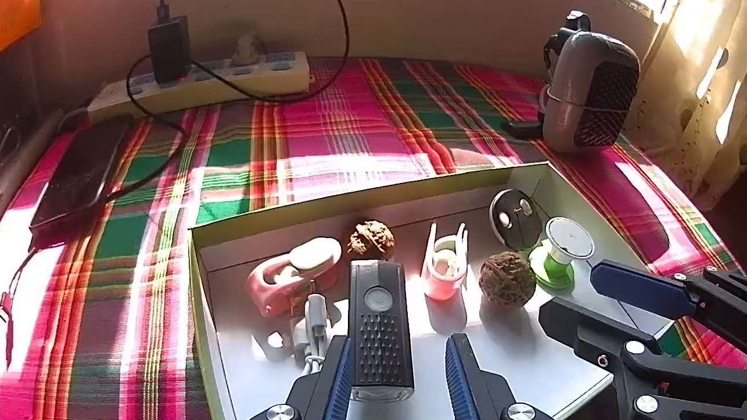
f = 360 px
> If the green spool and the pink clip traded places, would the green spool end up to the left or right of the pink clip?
left
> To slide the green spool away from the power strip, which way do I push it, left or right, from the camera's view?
right
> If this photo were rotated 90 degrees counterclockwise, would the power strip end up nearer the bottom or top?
bottom
